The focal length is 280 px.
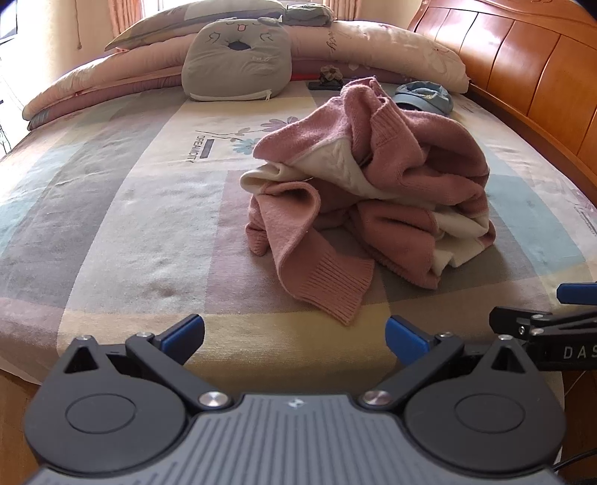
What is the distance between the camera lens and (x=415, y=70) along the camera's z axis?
2.560ft

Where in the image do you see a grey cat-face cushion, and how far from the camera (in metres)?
[236, 60], 0.609 metres

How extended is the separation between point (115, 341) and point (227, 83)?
64.8cm

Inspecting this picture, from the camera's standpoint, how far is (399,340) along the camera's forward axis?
4.85 inches

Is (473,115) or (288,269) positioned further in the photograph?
(473,115)

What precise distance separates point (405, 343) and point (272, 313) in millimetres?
144

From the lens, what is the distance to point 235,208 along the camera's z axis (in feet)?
1.095

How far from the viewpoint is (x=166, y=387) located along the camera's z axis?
2.62 inches

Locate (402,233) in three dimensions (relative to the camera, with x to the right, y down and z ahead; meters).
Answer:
(0.099, -0.017, 0.246)

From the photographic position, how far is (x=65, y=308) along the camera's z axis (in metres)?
0.225

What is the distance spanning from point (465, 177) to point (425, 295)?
0.454 feet

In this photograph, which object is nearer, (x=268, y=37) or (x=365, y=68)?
(x=268, y=37)

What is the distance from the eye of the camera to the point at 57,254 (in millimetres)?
273

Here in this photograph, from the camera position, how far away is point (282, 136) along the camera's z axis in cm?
25.4

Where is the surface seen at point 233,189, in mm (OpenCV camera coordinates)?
(-84, -83, 361)

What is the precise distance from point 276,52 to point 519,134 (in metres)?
0.854

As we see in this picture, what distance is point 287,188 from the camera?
0.835ft

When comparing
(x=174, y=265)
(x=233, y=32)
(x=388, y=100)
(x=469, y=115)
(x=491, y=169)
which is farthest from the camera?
(x=469, y=115)
